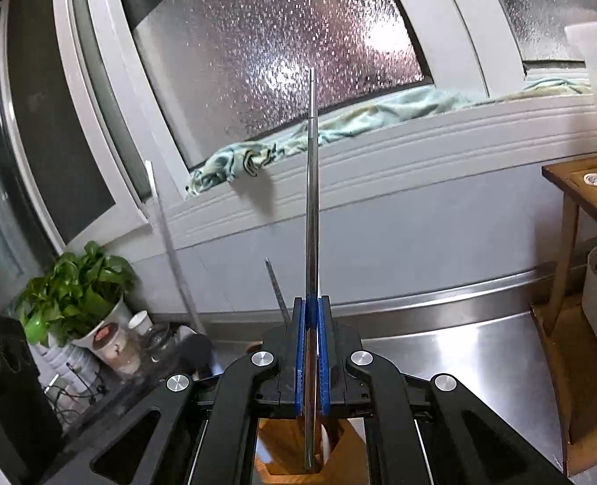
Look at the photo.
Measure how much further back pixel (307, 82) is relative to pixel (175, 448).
208 mm
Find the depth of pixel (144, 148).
317 mm
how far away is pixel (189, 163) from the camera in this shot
352 mm
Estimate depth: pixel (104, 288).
437 mm
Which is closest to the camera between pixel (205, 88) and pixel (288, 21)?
Pixel (288, 21)
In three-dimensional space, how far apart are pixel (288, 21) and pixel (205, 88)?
132 mm
